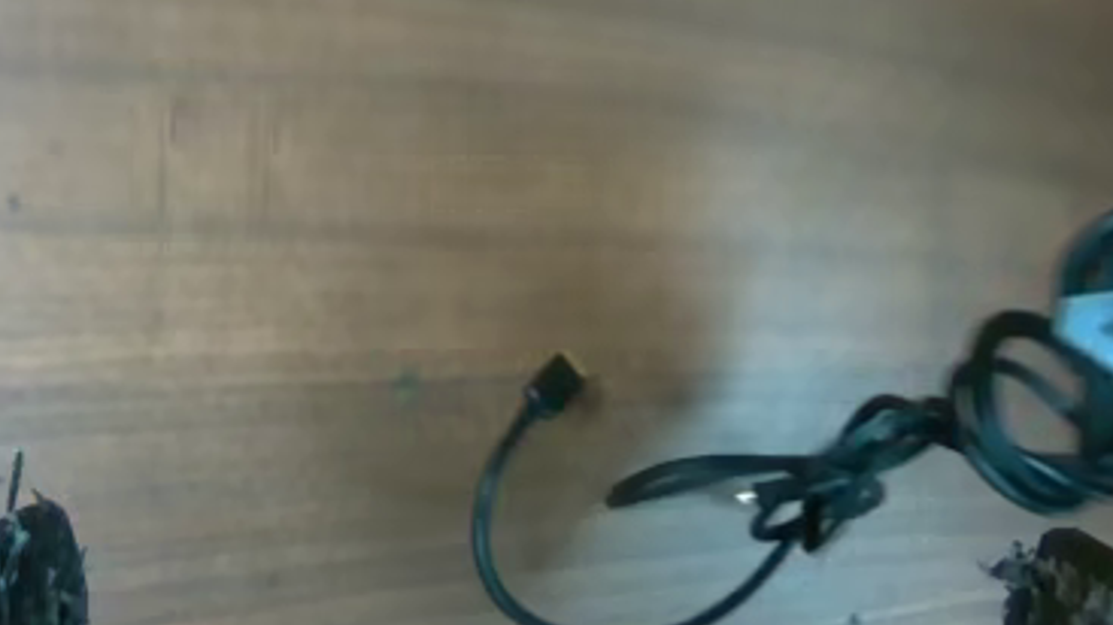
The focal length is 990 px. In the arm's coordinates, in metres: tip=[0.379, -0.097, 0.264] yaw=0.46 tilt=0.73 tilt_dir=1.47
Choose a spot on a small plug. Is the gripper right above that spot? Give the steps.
Small plug: pixel (553, 386)
Where the gripper would land: (219, 415)
Error right in the image ≈ 0.130 m
Error up in the image ≈ 0.010 m
Image right, in the arm's axes = (cos(yaw), sin(yaw)) = (cos(0.46), sin(0.46)) = (0.896, 0.444)
Image up, in the arm's axes = (-sin(yaw), cos(yaw)) = (-0.444, 0.896)
Move = error right × image right + error up × image up = 0.130 × (0.896, 0.444) + 0.010 × (-0.444, 0.896) = (0.112, 0.067) m
New position = tip + move = (0.379, -0.097) + (0.112, 0.067) = (0.491, -0.030) m
Distance to move = √(0.112² + 0.067²) = 0.131 m
Lined up (within 0.02 m)? 0.131 ≥ 0.02, so no
